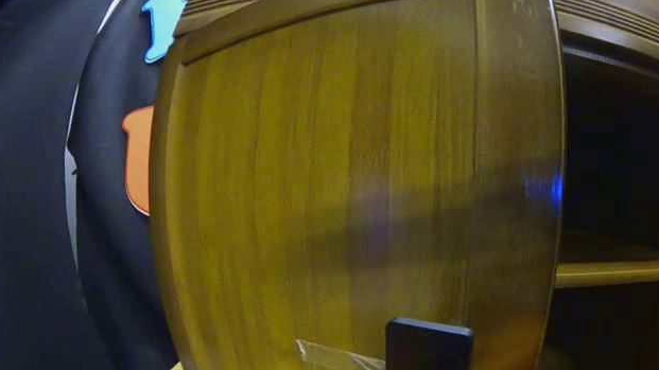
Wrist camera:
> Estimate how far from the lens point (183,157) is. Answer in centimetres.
About 22.5 cm.
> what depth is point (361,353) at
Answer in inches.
6.2 in from the camera.
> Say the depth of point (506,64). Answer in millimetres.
Around 117 mm.
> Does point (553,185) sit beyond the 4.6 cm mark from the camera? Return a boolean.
True
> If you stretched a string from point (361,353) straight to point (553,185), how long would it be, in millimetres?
It comes to 133 mm.
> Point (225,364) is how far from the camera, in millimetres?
I'd estimate 228 mm.
